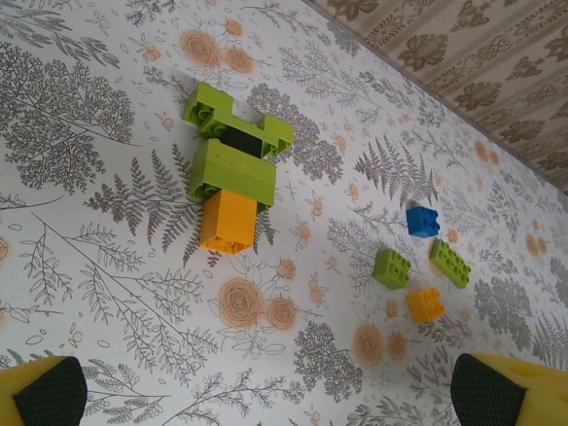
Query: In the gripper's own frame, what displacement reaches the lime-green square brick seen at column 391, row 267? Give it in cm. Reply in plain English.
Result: The fingertips will meet the lime-green square brick seen at column 391, row 267 after a gripper-frame move of 13.2 cm right, 12.8 cm down and 26.4 cm forward.
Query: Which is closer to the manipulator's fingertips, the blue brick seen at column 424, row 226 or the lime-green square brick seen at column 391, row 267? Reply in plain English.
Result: The hand is nearer to either the blue brick seen at column 424, row 226 or the lime-green square brick seen at column 391, row 267, and that one is the lime-green square brick.
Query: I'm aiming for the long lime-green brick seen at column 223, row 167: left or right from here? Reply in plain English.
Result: To grasp the long lime-green brick seen at column 223, row 167, the jaws have to slide left.
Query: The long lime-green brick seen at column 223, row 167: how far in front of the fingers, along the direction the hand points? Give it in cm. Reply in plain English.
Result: Along where the gripper points, the separation between its tips and the long lime-green brick seen at column 223, row 167 is 21.8 cm.
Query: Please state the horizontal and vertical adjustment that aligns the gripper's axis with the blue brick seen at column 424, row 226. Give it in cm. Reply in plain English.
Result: The alignment correction needed for the blue brick seen at column 424, row 226 in the gripper's frame is 19.0 cm right and 11.3 cm down.
